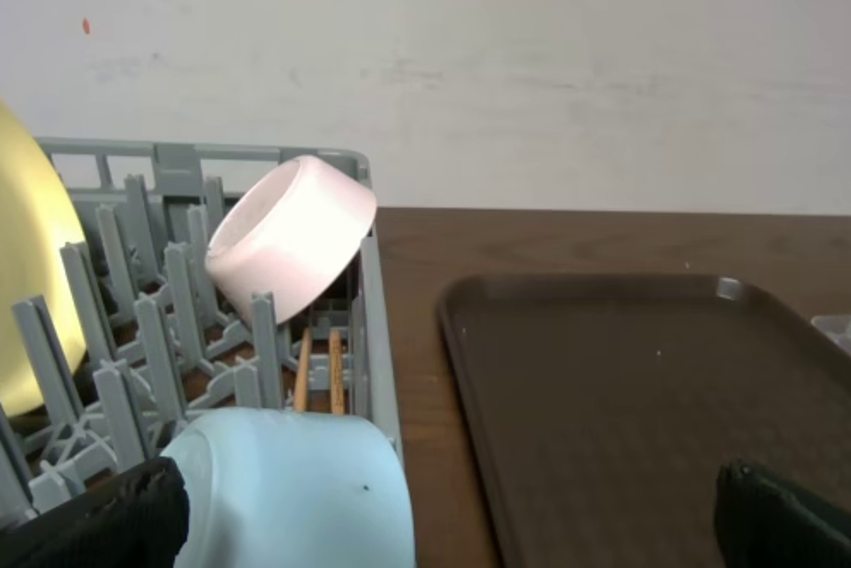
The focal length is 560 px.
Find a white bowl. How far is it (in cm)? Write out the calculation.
Pixel: (292, 232)
Edges: (229, 298), (349, 178)
Apparent span = sqrt((349 - 229)**2 + (298 - 178)**2) = 170 px
True span ~ 10.2 cm
Depth = focal length * true span / apparent span = 560 * 10.2 / 170 = 33.6 cm
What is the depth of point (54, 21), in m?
0.477
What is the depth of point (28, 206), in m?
0.322
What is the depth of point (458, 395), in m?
0.361
